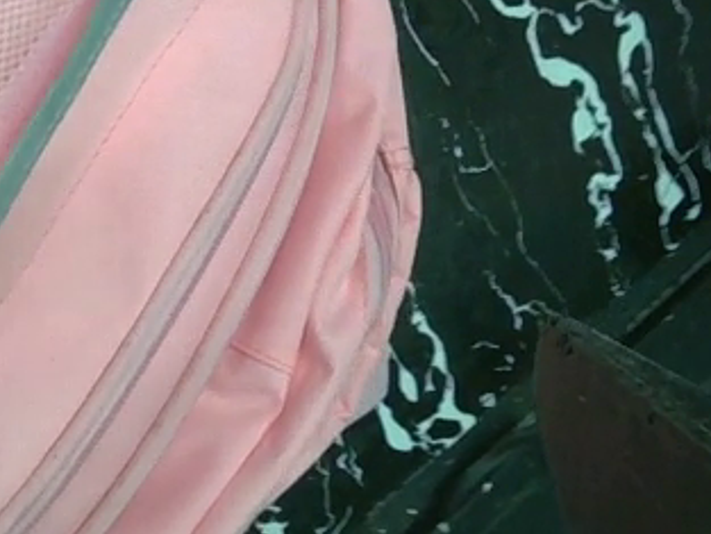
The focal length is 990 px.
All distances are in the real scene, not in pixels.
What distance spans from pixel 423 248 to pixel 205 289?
0.161m

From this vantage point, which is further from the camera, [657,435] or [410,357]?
[410,357]

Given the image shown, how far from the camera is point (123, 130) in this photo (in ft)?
0.758

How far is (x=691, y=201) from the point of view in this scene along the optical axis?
482 mm

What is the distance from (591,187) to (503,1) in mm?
94

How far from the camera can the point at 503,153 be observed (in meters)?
0.418

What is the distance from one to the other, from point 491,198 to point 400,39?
7.9cm

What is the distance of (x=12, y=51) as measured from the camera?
22.0 centimetres

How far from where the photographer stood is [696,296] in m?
0.490

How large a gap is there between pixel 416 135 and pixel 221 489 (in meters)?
0.180

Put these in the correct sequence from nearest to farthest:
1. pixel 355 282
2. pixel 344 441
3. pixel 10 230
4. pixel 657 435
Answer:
1. pixel 657 435
2. pixel 10 230
3. pixel 355 282
4. pixel 344 441

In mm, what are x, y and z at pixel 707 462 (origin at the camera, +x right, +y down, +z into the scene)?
(32, 18, 95)

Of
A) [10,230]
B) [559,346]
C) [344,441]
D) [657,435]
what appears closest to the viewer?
[657,435]

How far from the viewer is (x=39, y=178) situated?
8.75 inches

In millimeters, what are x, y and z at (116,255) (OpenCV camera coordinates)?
(-57, -3, 230)

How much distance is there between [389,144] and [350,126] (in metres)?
0.024

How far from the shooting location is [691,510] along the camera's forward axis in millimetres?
99

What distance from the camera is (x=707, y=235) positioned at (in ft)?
1.605

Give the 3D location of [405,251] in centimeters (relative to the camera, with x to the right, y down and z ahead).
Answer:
(1.5, -0.5, 31.9)

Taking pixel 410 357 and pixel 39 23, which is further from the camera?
pixel 410 357

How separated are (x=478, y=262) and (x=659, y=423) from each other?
0.313m

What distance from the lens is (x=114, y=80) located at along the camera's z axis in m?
0.230

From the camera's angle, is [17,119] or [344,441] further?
[344,441]
